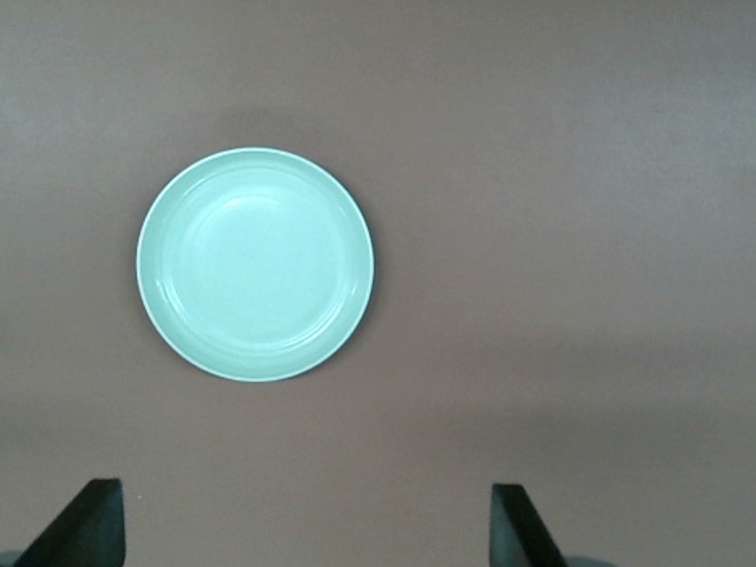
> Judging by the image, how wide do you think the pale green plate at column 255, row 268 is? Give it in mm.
199 mm
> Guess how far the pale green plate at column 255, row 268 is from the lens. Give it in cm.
54.6 cm
